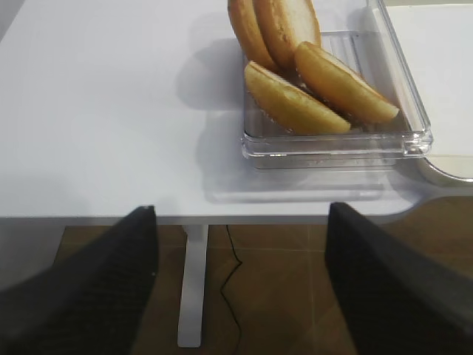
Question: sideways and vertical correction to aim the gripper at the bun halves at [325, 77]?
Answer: That's 0.065 metres right and 0.030 metres up.

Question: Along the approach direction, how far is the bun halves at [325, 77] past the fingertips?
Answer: Still 0.167 metres.

